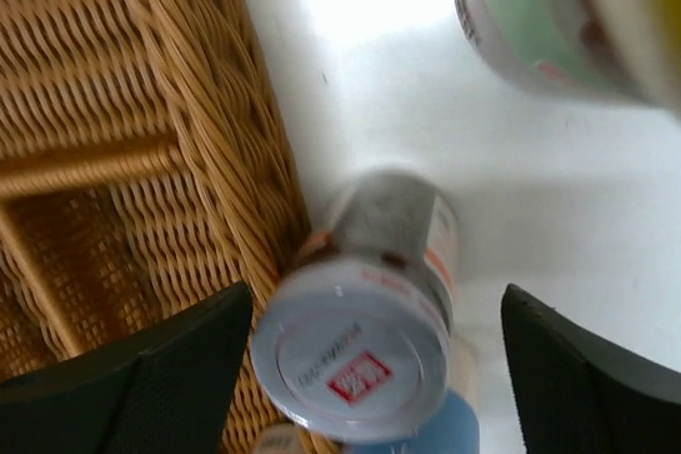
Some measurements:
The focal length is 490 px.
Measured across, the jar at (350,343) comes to five centimetres.
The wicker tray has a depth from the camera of twenty-one centimetres.
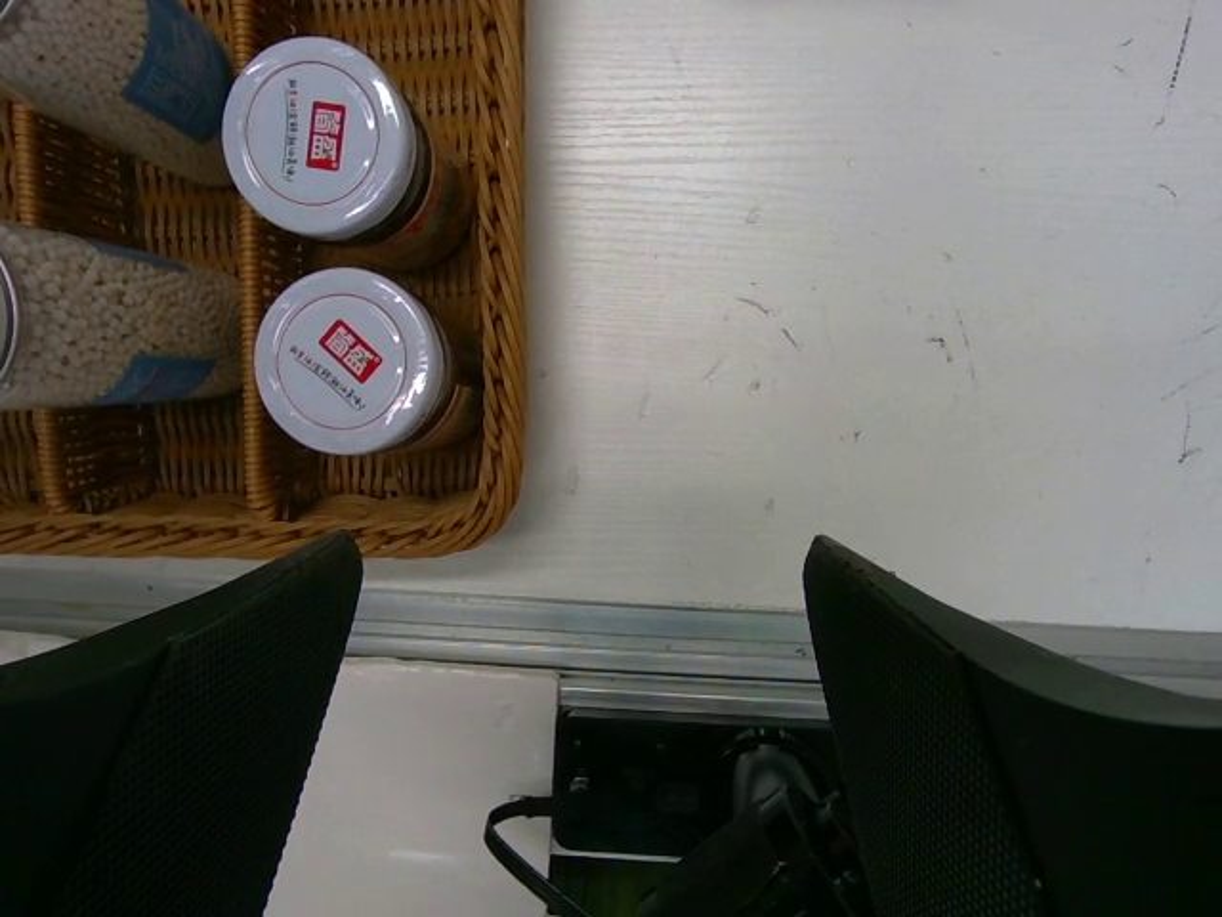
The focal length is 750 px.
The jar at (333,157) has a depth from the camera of twenty-four centimetres.
